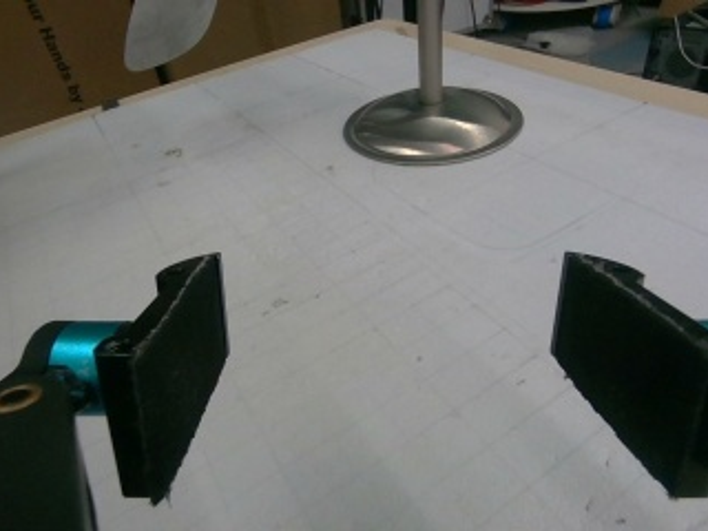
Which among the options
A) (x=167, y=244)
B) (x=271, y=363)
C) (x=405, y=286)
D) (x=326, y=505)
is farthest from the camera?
(x=167, y=244)

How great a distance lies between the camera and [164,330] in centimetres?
7.3

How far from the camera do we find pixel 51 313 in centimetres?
27.6

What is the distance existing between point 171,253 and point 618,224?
0.27m

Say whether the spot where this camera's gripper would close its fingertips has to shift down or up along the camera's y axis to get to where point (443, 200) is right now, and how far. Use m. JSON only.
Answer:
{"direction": "up", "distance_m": 0.049}

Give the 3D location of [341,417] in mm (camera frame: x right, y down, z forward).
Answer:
(-5, 64, 202)

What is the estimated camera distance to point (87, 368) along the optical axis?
0.07 m

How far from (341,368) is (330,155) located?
0.695 ft

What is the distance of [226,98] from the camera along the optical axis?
0.52 metres

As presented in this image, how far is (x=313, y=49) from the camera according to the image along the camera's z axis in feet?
2.03

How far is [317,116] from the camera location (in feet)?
1.48

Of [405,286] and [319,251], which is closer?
[405,286]

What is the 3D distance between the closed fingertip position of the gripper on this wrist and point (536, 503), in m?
0.11

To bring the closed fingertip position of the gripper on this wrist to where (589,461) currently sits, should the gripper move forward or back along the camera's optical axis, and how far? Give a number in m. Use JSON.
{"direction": "forward", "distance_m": 0.064}

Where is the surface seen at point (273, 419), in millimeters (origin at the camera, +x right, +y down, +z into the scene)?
(-35, 66, 205)

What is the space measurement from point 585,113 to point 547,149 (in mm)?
69

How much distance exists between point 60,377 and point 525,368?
18.7cm

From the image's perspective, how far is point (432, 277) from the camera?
0.858ft

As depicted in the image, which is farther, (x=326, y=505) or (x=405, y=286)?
(x=405, y=286)

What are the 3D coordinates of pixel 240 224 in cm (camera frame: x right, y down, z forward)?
(-7.7, -2.8, 32.3)

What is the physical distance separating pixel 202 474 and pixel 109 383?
0.470 ft

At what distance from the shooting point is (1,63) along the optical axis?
43.03 inches

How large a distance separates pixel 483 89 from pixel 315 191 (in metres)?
0.21

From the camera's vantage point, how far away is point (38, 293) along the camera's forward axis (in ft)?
0.96

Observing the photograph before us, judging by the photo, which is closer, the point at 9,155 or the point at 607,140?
the point at 607,140

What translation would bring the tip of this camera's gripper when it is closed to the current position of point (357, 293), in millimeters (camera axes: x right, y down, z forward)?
(-4, 8, 146)

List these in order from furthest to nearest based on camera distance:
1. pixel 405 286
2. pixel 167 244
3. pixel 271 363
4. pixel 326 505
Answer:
pixel 167 244 → pixel 405 286 → pixel 271 363 → pixel 326 505
